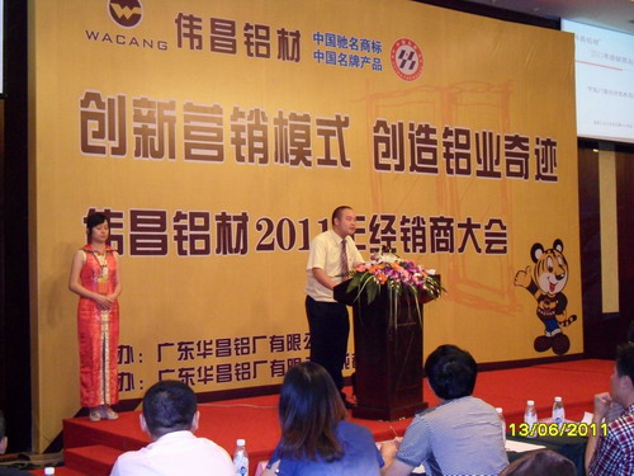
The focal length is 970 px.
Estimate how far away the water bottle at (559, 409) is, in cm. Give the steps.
Edge pixels: (558, 396), (558, 425)
Actual span ≈ 14.1 cm
Apparent span = 425 - 396 = 29 px
Depth = focal length × actual span / apparent span = 970 × 14.1 / 29 = 471.6 cm
